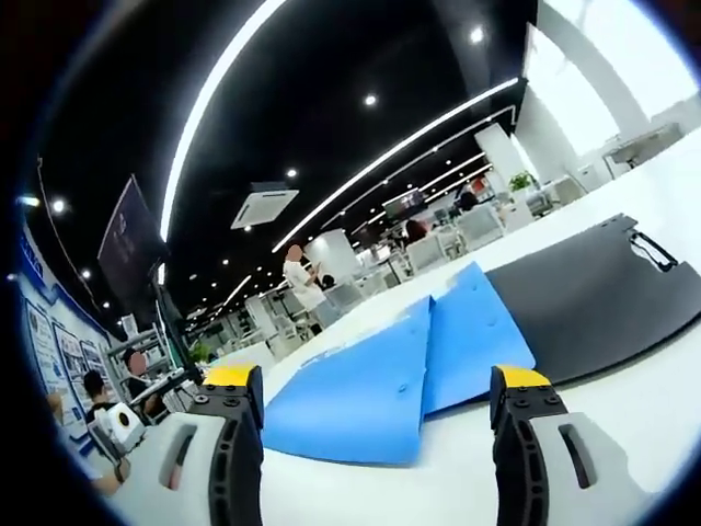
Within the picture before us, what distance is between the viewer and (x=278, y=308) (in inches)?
186.48

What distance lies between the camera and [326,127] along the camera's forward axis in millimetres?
2691

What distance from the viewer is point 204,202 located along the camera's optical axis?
2.488 meters

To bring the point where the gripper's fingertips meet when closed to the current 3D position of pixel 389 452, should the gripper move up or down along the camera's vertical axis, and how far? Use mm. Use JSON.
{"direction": "down", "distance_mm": 89}

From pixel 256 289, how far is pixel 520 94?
24.554 feet

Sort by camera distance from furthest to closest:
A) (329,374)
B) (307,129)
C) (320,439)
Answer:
(307,129)
(329,374)
(320,439)

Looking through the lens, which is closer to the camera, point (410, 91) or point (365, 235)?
point (410, 91)

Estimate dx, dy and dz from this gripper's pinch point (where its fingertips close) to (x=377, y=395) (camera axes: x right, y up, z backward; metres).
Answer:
(-0.008, -0.076, -0.083)

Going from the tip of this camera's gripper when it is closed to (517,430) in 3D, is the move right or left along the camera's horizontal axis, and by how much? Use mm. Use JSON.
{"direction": "right", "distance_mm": 36}

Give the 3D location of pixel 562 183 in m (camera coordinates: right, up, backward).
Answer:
(2.537, 1.109, -2.199)

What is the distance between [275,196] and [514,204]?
3399mm

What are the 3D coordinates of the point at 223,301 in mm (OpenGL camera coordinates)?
(-3606, -864, -4703)

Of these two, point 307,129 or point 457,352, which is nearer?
point 457,352

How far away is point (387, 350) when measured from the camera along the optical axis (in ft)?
0.900

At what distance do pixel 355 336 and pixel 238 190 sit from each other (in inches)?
126.05

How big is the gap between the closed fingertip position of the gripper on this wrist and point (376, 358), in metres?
0.159

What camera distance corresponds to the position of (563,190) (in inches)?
88.11

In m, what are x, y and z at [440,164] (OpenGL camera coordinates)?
(1.677, 2.522, -5.234)

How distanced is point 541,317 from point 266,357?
220.9cm

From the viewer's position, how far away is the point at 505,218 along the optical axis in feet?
8.350

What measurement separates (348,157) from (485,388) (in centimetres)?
407.3

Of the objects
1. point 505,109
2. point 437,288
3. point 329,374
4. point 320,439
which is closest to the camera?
point 320,439

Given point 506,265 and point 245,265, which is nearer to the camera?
point 506,265

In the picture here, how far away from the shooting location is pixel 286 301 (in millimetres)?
4755

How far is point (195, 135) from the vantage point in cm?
127.1

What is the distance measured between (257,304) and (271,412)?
5.039 meters

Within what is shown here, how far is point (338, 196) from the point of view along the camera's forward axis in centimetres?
470.6
